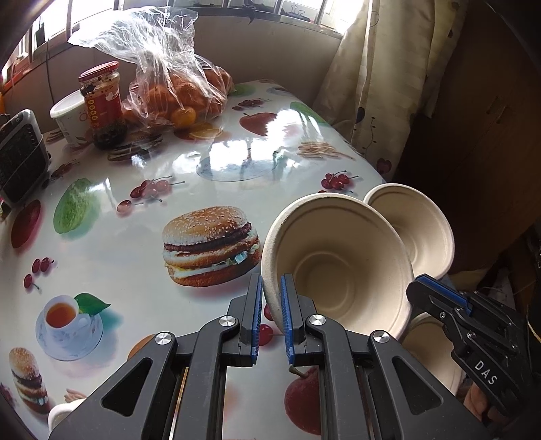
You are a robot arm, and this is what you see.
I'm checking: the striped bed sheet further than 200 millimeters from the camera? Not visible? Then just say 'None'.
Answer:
None
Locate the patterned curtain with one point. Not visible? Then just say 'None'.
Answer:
x=369, y=78
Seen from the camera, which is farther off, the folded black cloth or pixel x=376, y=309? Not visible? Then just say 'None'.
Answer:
None
